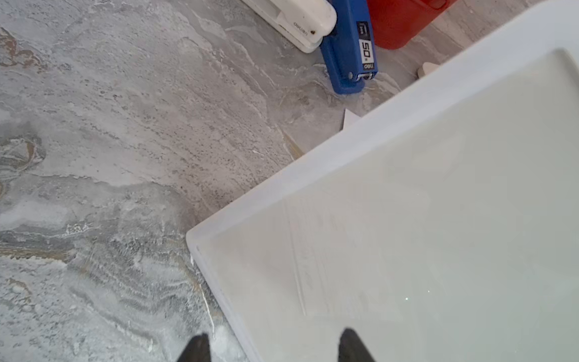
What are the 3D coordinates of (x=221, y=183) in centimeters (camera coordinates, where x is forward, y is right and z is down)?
(24.5, -5.0, 0.1)

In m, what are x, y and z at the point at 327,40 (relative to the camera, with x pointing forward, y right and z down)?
(0.303, 0.034, -0.120)

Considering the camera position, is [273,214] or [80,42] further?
[80,42]

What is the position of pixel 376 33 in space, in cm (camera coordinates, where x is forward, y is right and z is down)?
(32.9, 8.5, -13.7)

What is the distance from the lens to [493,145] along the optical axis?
0.099 m

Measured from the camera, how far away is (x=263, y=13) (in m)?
0.284

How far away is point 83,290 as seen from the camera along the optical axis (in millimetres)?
197

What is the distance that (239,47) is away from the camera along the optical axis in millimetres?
275

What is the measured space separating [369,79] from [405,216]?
198 millimetres

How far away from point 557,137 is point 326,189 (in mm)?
78

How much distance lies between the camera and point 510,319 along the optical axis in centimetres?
12.0

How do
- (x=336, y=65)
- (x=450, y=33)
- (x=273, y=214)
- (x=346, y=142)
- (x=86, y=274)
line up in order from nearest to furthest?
(x=346, y=142)
(x=273, y=214)
(x=86, y=274)
(x=336, y=65)
(x=450, y=33)

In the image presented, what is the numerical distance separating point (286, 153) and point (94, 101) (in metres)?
0.143

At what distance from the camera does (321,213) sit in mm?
150

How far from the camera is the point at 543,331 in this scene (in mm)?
116

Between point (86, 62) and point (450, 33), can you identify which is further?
point (450, 33)

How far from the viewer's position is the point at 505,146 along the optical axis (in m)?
0.097

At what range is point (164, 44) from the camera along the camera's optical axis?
24.8cm

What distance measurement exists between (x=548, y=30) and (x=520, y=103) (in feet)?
0.057

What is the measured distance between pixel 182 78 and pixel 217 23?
0.059 metres

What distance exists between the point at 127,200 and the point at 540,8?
0.721 feet

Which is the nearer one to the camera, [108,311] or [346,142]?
[346,142]

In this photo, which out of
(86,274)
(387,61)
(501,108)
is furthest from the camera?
(387,61)
